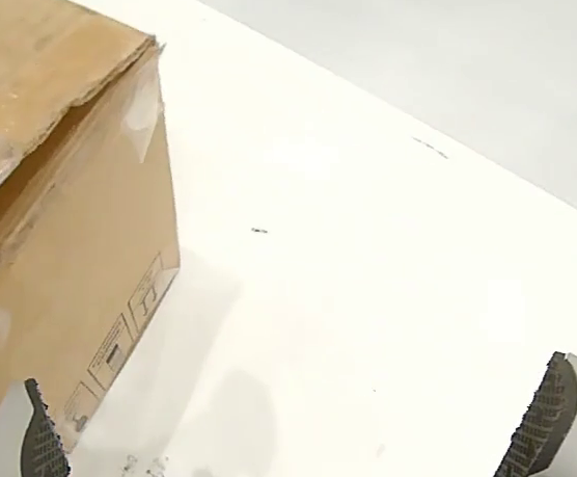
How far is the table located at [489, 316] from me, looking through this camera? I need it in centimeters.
I'd say 32.1 cm.

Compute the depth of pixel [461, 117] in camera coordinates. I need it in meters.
About 1.295 m from the camera.

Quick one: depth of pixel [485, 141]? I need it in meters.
Close to 1.268 m.

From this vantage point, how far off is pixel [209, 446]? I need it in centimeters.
Depth: 26.2 cm.

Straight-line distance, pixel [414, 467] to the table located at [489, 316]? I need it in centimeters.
Around 11.3 cm, point to point.

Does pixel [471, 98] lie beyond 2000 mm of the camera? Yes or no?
no

